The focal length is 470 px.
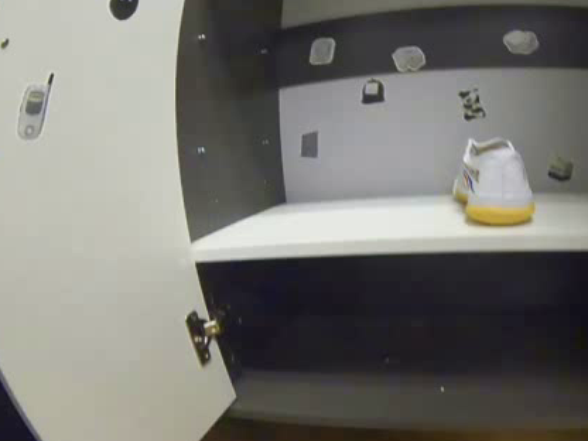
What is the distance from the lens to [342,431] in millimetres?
574

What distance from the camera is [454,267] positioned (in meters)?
0.651

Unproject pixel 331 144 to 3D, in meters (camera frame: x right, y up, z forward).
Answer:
(0.051, 0.131, 0.690)

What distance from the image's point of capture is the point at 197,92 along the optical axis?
50.6 cm

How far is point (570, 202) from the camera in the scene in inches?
18.14

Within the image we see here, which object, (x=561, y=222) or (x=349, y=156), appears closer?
(x=561, y=222)

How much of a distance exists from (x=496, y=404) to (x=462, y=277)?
29.9 cm

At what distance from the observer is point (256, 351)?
0.600 meters

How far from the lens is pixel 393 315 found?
2.146 feet

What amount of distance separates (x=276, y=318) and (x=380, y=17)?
53.5cm

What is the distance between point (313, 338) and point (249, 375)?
0.393 feet

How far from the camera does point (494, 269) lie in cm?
62.5

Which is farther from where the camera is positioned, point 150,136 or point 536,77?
point 536,77

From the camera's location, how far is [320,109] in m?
0.688

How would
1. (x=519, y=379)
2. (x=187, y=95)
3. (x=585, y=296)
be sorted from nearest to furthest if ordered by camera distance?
(x=519, y=379), (x=187, y=95), (x=585, y=296)

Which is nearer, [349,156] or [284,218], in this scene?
[284,218]

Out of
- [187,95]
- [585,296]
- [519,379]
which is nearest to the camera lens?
[519,379]

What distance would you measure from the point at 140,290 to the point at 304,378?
0.798 feet

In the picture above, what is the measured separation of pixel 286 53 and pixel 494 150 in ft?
1.449

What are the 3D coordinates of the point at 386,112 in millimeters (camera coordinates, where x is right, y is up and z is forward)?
(124, 182, 644)

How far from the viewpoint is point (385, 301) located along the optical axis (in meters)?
0.705

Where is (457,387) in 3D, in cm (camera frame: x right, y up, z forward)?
(16.8, -20.5, 42.6)

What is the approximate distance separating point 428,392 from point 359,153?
40.5 centimetres
